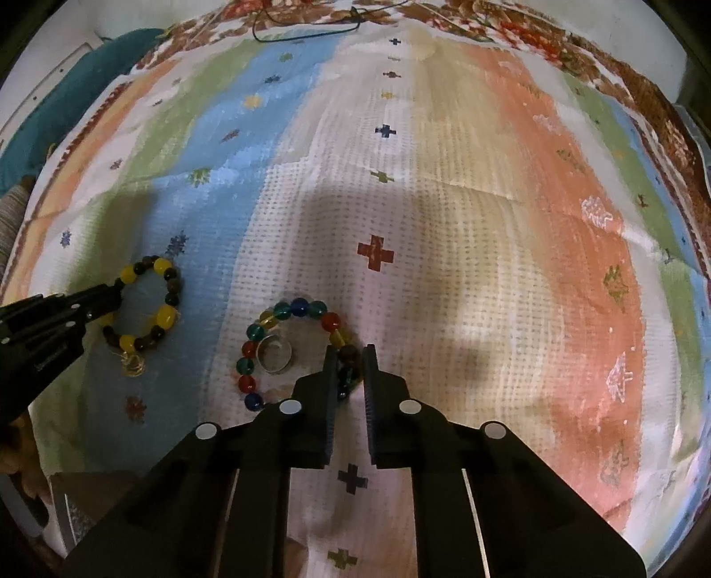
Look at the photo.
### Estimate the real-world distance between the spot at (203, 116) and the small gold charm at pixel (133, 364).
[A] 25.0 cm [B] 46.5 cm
[A]

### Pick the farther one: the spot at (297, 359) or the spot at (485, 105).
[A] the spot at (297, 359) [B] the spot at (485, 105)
[B]

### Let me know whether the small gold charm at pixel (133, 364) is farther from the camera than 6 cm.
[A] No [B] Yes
[B]

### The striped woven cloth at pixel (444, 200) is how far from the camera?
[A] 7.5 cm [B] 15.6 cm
[B]

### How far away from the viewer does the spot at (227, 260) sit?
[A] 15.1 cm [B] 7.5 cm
[A]

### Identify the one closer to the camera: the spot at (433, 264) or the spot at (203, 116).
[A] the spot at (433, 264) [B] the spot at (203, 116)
[A]

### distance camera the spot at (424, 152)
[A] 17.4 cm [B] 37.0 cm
[A]

